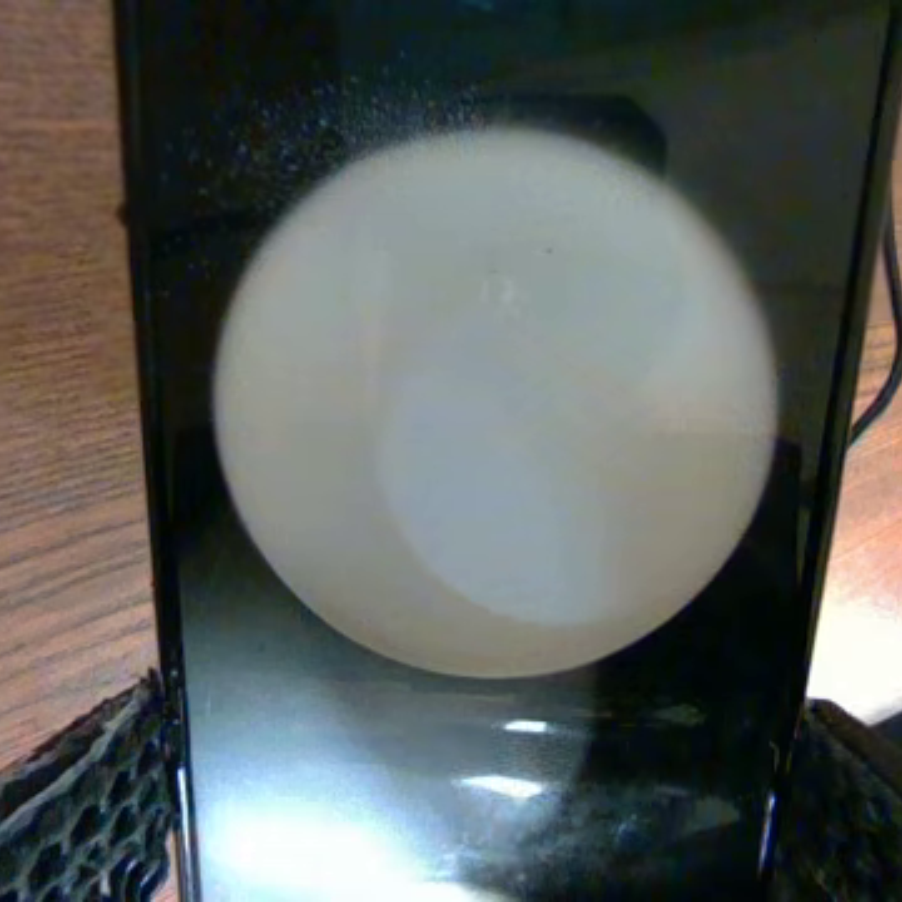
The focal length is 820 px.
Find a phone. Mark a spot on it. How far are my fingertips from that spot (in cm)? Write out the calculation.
Where the fingertips would meet: at (484, 741), depth ≈ 9.5 cm
Phone: at (492, 767), depth ≈ 9.7 cm
Forward = object depth - fingertip depth = 9.7 - 9.5 = 0.2 cm
Right of the fingertips ≈ 0.1 cm
Down from the fingertips ≈ 0.4 cm
Distance = sqrt(forward^2 + right^2 + down^2) = sqrt(0.2^2 + 0.1^2 + 0.4^2) = 0.5 cm
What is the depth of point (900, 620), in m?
0.418
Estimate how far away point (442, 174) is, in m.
0.078
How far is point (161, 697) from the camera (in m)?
0.091
